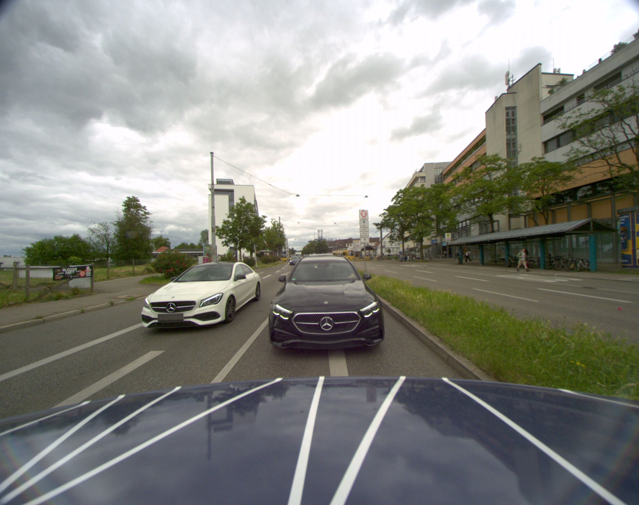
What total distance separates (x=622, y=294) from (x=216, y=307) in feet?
51.6

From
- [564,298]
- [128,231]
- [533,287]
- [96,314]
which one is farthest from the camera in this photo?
[128,231]

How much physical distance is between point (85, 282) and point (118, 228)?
4870 cm

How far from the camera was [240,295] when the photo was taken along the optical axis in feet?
21.2

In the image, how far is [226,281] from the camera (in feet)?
23.3

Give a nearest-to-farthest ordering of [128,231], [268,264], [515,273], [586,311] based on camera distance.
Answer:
1. [586,311]
2. [515,273]
3. [268,264]
4. [128,231]

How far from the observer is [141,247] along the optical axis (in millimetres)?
48423

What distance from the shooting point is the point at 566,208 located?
26.1 metres

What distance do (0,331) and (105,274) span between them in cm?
1478

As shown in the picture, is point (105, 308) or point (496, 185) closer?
point (105, 308)

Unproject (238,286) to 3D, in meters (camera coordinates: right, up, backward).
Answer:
(-2.20, -0.93, -6.52)

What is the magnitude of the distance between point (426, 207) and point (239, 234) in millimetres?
26999

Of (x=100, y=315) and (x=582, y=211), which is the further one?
(x=582, y=211)

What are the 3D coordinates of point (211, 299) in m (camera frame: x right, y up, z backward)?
(-2.33, -1.03, -5.18)

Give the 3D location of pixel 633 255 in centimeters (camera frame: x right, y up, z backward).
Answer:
(1963, -20, -1471)

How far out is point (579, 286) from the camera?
40.6 feet

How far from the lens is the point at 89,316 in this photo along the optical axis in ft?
24.4

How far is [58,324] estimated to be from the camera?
657cm

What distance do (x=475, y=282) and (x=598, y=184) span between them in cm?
2645

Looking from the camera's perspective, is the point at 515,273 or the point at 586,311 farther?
the point at 515,273

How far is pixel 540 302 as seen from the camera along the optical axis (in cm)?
819

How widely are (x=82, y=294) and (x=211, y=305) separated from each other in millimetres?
8879

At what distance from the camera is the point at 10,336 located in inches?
222
